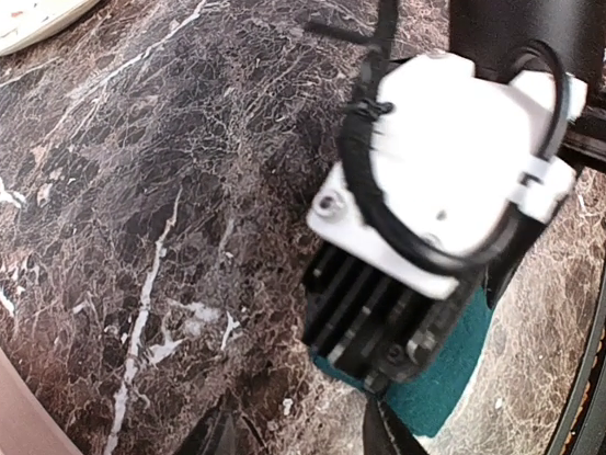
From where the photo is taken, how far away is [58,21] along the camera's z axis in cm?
22.8

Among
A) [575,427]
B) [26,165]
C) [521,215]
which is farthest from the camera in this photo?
[26,165]

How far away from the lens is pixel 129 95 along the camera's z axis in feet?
0.736

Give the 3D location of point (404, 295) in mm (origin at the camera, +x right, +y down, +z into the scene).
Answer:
(20, 13, 71)

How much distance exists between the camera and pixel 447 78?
87 millimetres

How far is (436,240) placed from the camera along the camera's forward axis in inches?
2.66

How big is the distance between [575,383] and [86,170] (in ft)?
1.026

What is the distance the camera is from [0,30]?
254 millimetres

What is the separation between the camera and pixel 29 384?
0.531 ft

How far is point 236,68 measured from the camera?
0.747 ft

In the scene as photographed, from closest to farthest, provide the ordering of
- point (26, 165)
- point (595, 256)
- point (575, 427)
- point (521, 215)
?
point (521, 215) < point (575, 427) < point (595, 256) < point (26, 165)

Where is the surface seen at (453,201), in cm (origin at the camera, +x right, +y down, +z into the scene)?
(2.9, -0.5, 6.9)

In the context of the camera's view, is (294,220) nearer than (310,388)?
No

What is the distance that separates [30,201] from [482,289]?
263 millimetres

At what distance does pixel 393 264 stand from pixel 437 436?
0.439ft

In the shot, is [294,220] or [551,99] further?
[294,220]

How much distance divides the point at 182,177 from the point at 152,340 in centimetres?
9.0

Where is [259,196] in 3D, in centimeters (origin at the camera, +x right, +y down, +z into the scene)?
(-2.3, -1.6, 19.6)

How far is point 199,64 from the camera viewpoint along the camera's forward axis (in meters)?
0.231

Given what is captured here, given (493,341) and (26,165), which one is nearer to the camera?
(493,341)

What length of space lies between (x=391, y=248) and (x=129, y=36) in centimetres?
27.8

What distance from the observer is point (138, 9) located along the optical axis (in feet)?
0.845

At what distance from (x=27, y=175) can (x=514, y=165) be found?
0.269 metres
